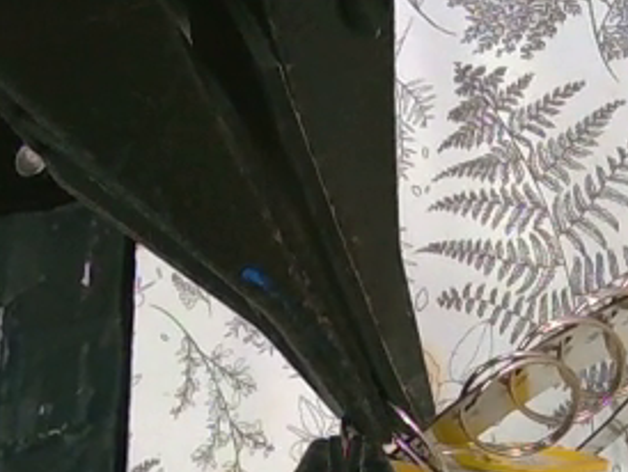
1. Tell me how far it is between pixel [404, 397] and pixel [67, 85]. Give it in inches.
3.0 in
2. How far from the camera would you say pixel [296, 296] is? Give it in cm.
12.5 cm
